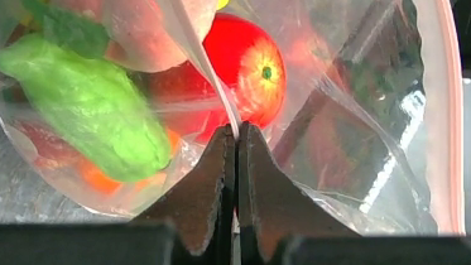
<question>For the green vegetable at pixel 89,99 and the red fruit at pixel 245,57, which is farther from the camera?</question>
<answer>The farther one is the red fruit.</answer>
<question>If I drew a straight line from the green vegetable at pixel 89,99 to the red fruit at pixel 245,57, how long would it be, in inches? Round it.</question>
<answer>Straight line: 3 in.</answer>
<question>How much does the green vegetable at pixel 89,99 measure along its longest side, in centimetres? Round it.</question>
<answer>Looks like 9 cm.</answer>
